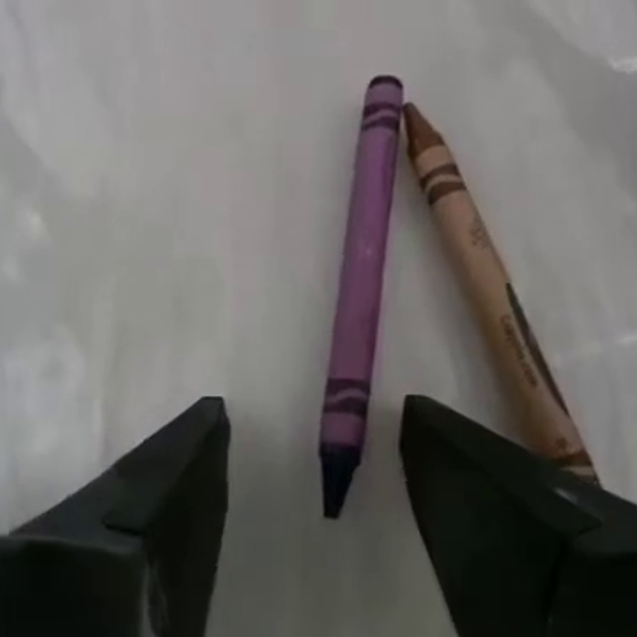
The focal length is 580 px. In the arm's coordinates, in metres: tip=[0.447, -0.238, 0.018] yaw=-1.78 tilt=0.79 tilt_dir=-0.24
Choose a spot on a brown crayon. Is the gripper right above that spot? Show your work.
Brown crayon: at (496, 310)
Spot straight below the gripper: (314, 423)
Gap right in the image ≈ 0.037 m
Gap up in the image ≈ 0.022 m
Image right, in the arm's axes = (cos(yaw), sin(yaw)) = (cos(-1.78), sin(-1.78)) = (-0.208, -0.978)
Image up, in the arm's axes = (-sin(yaw), cos(yaw)) = (0.978, -0.208)
Move = gap right × image right + gap up × image up = 0.037 × (-0.208, -0.978) + 0.022 × (0.978, -0.208) = (0.014, -0.041) m
New position = tip + move = (0.447, -0.238) + (0.014, -0.041) = (0.461, -0.279) m
Distance to move = √(0.014² + (-0.041)²) = 0.043 m
Lined up (within 0.02 m)? 0.043 ≥ 0.02, so no
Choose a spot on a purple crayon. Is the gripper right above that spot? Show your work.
Purple crayon: at (354, 283)
Spot straight below the gripper: (314, 423)
Gap right in the image ≈ 0.009 m
Gap up in the image ≈ 0.027 m
Image right, in the arm's axes = (cos(yaw), sin(yaw)) = (cos(-1.78), sin(-1.78)) = (-0.208, -0.978)
Image up, in the arm's axes = (-sin(yaw), cos(yaw)) = (0.978, -0.208)
Move = gap right × image right + gap up × image up = 0.009 × (-0.208, -0.978) + 0.027 × (0.978, -0.208) = (0.025, -0.014) m
New position = tip + move = (0.447, -0.238) + (0.025, -0.014) = (0.472, -0.252) m
Distance to move = √(0.025² + (-0.014)²) = 0.029 m
Lined up (within 0.02 m)? 0.029 ≥ 0.02, so no
